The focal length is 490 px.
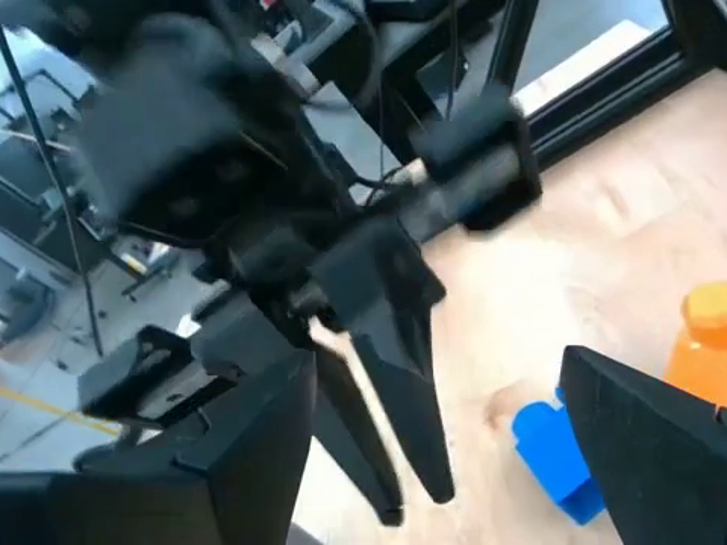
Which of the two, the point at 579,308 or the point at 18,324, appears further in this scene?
the point at 18,324

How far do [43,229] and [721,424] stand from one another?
5389mm

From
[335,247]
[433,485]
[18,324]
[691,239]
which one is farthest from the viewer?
[18,324]

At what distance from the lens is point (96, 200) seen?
5.01 inches

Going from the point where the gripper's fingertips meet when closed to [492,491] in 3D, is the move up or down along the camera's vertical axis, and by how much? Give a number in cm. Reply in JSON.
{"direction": "down", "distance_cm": 10.4}

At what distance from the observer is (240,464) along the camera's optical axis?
0.224ft

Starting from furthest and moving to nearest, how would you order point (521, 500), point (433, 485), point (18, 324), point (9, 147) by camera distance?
1. point (18, 324)
2. point (9, 147)
3. point (521, 500)
4. point (433, 485)

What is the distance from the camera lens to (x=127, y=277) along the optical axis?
479.4cm

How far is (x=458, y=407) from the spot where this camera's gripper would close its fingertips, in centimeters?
23.7

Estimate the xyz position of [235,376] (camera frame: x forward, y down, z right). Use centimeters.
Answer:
(16.0, 3.4, -4.1)

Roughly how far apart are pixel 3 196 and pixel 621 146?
520.2cm

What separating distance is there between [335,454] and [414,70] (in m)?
0.88

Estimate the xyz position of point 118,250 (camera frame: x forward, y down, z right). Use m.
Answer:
(4.757, -0.207, -2.313)

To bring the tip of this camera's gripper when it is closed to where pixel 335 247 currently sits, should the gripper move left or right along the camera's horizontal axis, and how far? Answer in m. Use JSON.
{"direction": "left", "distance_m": 0.024}

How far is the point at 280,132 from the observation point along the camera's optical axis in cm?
15.8

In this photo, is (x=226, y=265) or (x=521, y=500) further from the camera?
(x=521, y=500)

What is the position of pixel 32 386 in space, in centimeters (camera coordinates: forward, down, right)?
(475.8, 108.4, -312.9)

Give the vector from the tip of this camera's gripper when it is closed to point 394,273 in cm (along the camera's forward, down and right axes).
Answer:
(4.6, -2.0, -0.6)

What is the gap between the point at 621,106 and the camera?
0.41m

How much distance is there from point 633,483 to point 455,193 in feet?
0.36

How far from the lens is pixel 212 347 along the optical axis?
15.6 centimetres

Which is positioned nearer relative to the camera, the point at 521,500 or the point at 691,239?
the point at 521,500

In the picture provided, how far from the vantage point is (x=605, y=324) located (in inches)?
11.68

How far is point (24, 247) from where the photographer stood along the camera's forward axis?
481.1cm

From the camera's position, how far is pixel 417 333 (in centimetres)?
15.4

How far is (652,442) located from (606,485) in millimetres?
18

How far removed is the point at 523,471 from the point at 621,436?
0.695 feet
